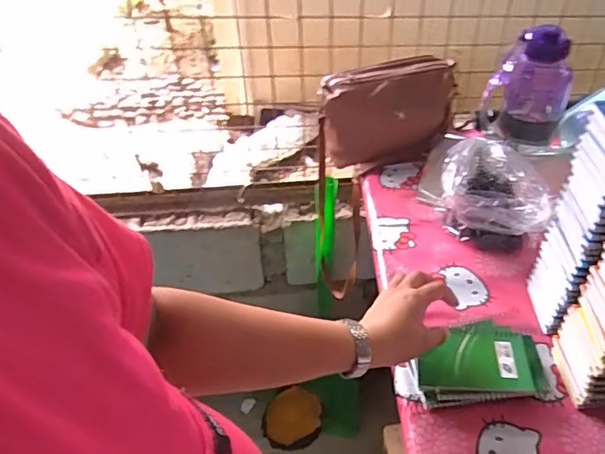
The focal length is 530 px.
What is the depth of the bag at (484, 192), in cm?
82.2
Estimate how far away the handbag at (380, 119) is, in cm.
96.2
